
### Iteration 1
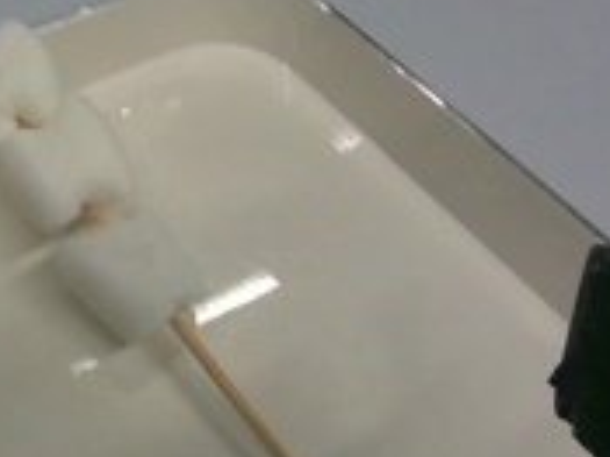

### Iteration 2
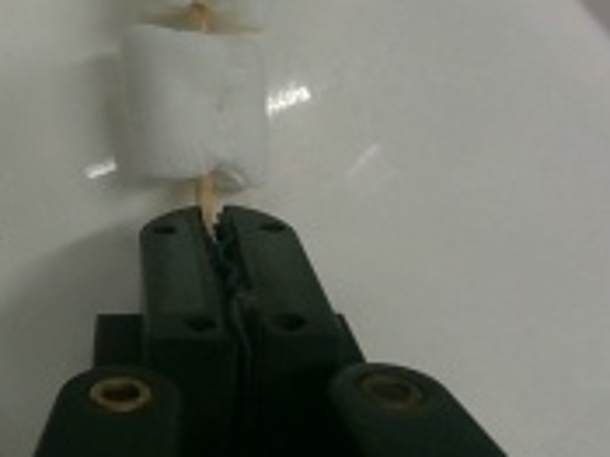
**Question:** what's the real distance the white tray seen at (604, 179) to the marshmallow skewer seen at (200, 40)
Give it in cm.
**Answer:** 8.6

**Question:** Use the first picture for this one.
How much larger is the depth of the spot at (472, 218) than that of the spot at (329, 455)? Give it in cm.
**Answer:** 4.0

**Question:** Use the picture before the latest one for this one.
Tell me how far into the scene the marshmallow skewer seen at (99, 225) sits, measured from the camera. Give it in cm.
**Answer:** 14.4

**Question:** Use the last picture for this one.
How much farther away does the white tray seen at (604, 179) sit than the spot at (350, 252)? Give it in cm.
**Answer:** 2.1

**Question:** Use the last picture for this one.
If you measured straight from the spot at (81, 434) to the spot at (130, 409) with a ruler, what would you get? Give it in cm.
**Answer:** 0.5

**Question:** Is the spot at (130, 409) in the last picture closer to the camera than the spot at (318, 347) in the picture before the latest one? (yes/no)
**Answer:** yes

